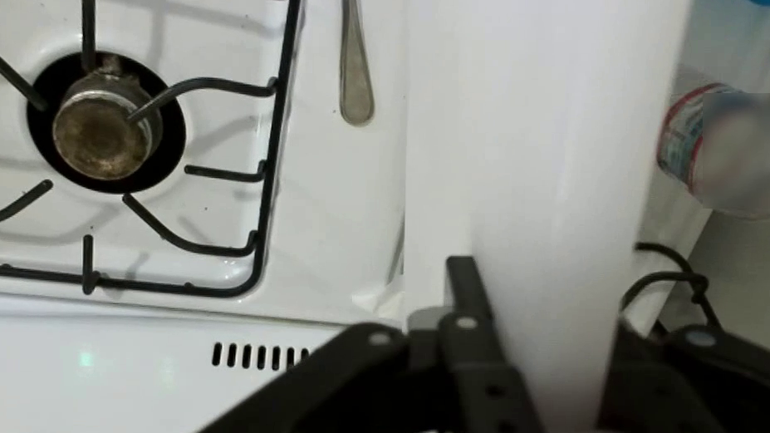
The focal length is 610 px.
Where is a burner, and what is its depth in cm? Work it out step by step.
Location: (115, 154)
Edges: (28, 123), (183, 123)
Apparent size = 183 - 28 = 155 px
Actual size ≈ 10.1 cm
Depth = focal length × actual size / apparent size = 610 × 10.1 / 155 = 39.7 cm
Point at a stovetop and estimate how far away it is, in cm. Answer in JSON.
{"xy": [247, 227], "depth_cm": 46.1}
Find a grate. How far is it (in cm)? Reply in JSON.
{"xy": [247, 356], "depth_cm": 46.5}
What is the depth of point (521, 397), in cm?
9.5
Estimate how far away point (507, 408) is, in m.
0.093
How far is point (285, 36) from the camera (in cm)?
38.9
